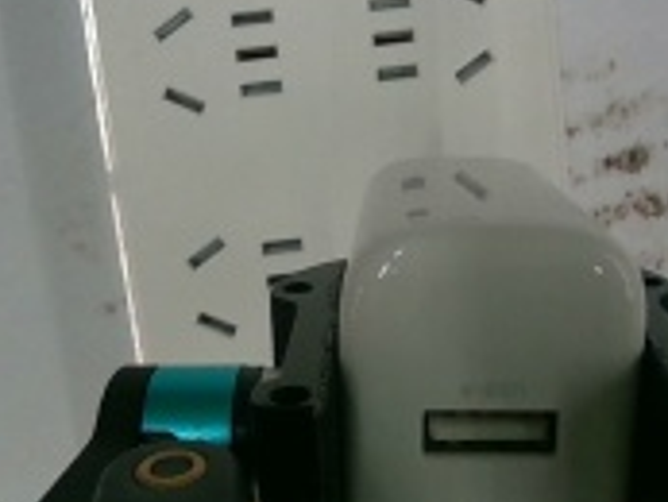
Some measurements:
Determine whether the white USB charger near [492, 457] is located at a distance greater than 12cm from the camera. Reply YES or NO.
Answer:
NO
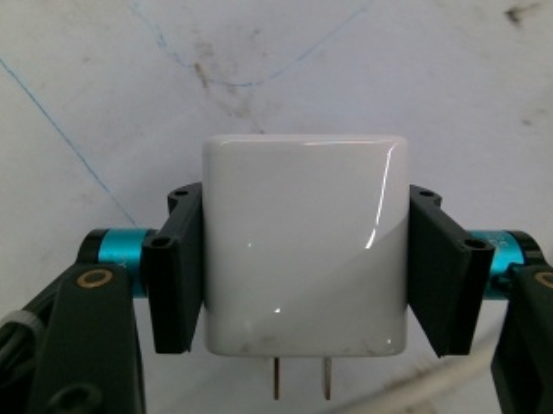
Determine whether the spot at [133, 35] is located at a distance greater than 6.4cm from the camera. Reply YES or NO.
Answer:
YES
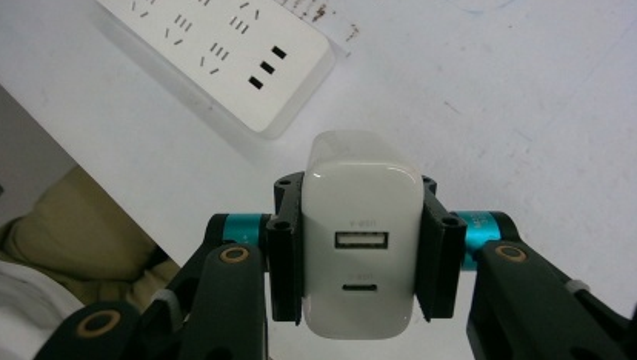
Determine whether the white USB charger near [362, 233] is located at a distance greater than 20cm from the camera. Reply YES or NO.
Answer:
NO
